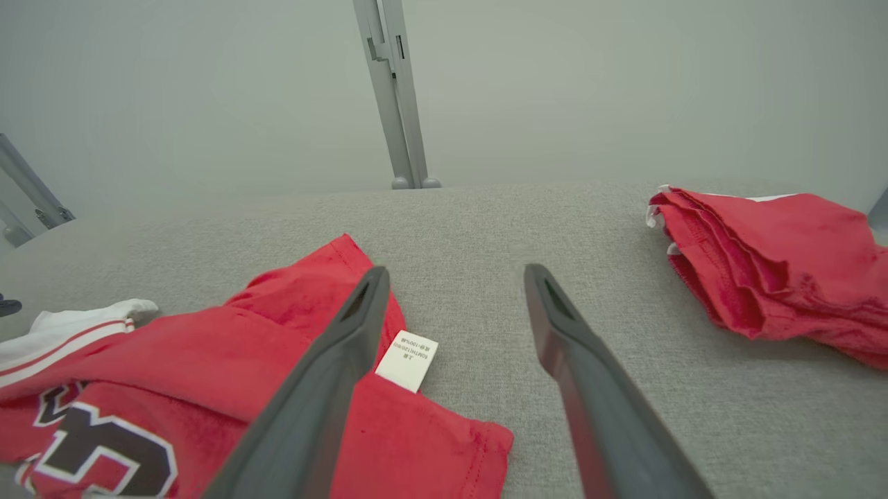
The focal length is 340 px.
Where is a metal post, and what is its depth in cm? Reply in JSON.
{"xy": [395, 90], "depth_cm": 63.3}
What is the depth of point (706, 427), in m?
0.172
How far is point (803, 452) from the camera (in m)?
0.157
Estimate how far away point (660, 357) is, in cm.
20.4
